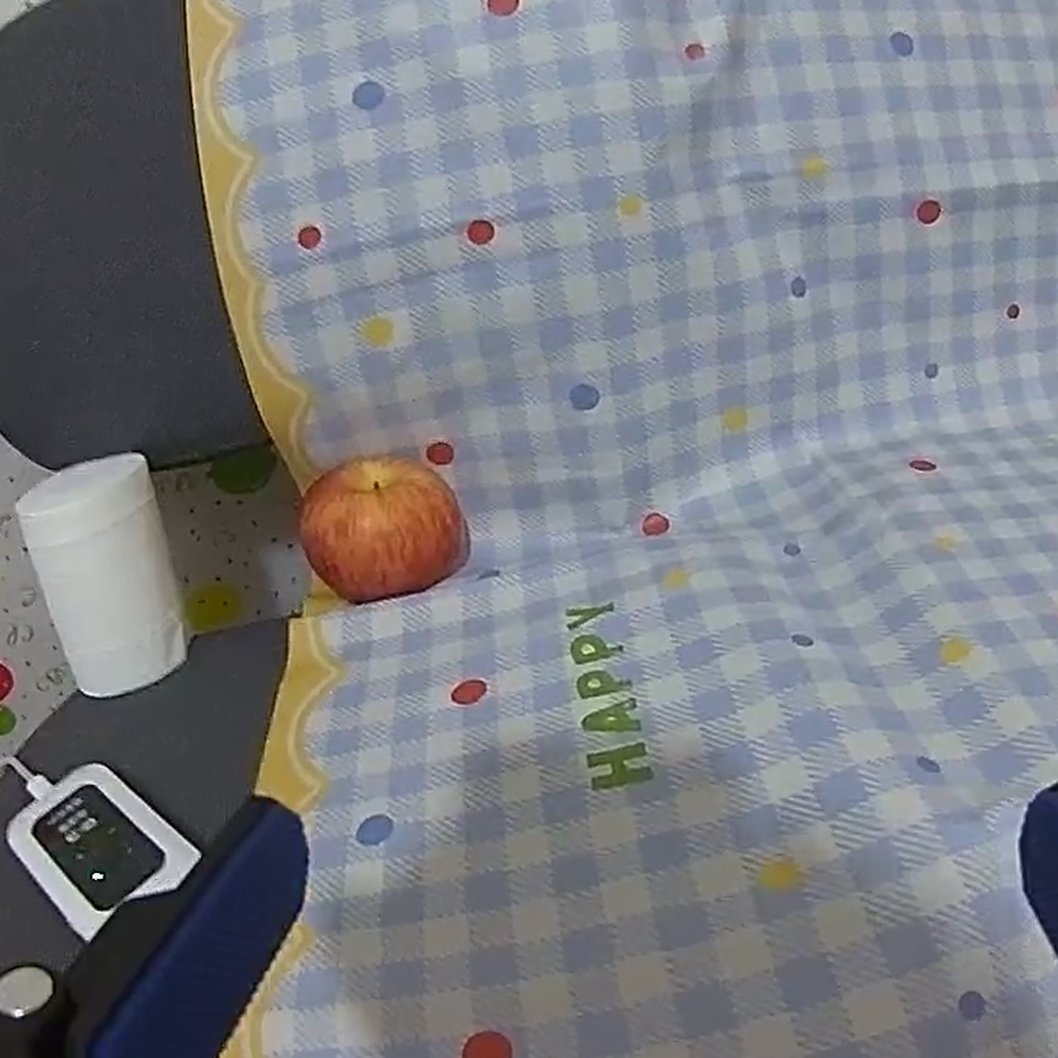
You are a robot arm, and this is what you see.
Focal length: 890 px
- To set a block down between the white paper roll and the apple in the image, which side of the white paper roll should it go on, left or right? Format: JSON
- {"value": "right"}
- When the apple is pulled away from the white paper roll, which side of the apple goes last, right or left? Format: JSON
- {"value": "left"}
